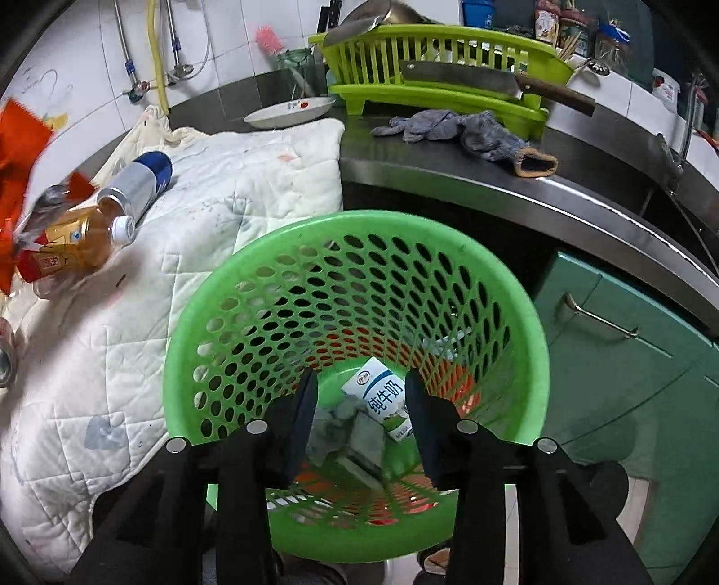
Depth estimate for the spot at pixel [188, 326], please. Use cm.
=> 18.7 cm
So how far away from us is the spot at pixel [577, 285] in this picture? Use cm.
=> 23.9 cm
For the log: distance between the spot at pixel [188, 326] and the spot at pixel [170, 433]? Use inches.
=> 3.4 in
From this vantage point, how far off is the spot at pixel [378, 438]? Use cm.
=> 31.2 cm
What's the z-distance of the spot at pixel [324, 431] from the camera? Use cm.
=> 32.6 cm
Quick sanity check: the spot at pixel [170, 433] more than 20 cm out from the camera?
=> no
